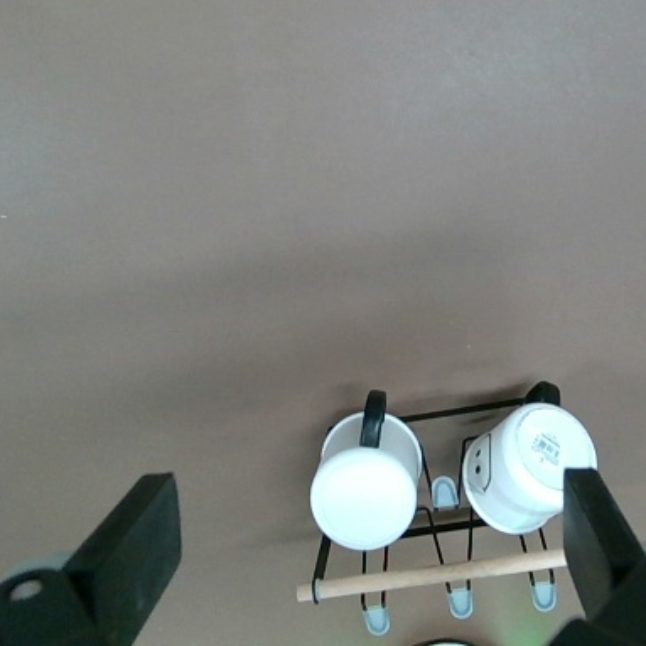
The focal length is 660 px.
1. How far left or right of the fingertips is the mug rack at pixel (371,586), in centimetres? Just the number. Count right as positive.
-2.1
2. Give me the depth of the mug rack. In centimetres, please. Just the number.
51.7
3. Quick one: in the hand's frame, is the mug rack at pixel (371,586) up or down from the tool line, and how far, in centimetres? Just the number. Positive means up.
-25.2
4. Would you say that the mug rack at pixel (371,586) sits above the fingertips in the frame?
no
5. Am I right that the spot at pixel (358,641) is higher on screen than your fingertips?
no
